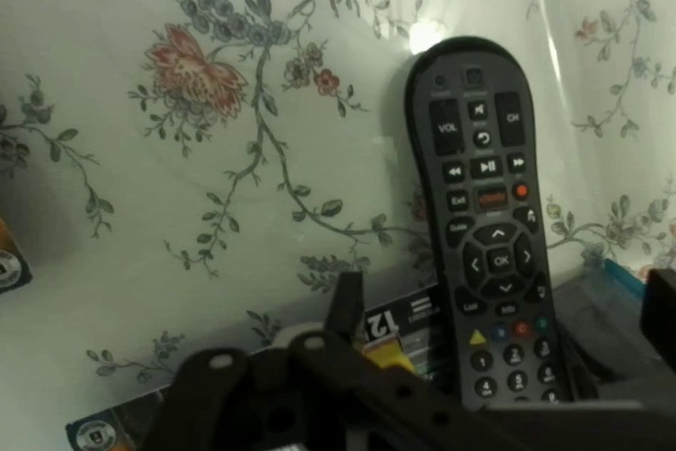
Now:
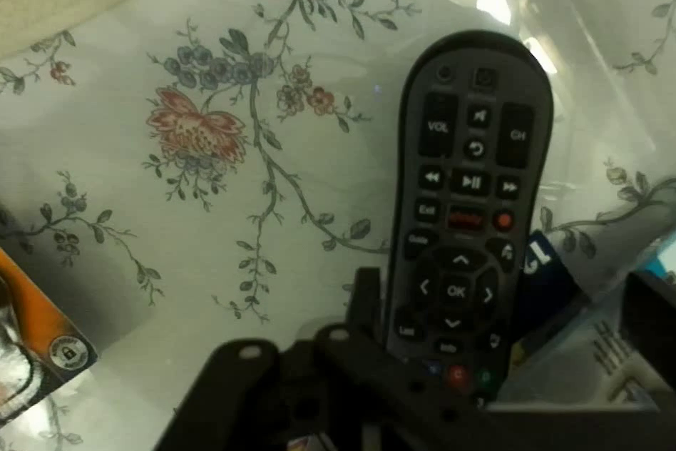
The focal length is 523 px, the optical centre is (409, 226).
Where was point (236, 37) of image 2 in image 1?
[261, 0]
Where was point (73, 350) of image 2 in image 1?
[4, 265]
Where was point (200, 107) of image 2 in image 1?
[207, 54]
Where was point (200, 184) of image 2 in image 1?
[184, 128]
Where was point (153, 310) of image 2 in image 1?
[95, 242]
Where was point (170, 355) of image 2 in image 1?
[99, 293]
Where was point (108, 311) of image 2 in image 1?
[41, 234]
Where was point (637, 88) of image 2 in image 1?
[585, 145]
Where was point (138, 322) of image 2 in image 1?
[74, 252]
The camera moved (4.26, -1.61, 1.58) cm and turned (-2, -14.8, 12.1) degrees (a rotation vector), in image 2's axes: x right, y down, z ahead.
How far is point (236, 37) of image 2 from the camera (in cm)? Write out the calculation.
Match in image 1: (261, 0)
Lens distortion: small
Corrected for the turn = (261, 0) rotated by (2, 14.8, -12.1) degrees = (354, 11)
Parallax in x = 354 - 236 = 118 px
Pixels from centre = 354 - 409 = -55 px
Depth = (focal length × move right - pixels from centre × move ahead) / parallax = (523 × 4.26 - (-55) × 1.58) / 118 = (2227.98 - (-86.9)) / 118 = 2314.88 / 118 = 19.6 cm
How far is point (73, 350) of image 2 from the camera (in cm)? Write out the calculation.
Match in image 1: (4, 265)
Lens distortion: small
Corrected for the turn = (4, 265) rotated by (2, 14.8, -12.1) degrees = (200, 302)
Parallax in x = 200 - 73 = 127 px
Pixels from centre = 200 - 409 = -209 px
Depth = (focal length × move right - pixels from centre × move ahead) / parallax = (523 × 4.26 - (-209) × 1.58) / 127 = (2227.98 - (-330.22)) / 127 = 2558.2 / 127 = 20.1 cm
